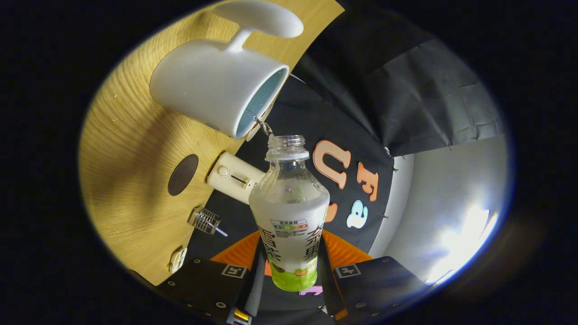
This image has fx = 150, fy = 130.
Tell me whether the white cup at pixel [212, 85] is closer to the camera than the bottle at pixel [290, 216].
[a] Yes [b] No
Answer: a
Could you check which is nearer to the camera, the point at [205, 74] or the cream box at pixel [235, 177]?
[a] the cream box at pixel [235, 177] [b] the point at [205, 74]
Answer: b
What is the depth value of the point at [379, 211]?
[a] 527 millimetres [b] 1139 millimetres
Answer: b
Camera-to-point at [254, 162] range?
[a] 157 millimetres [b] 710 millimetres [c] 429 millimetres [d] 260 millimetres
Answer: b
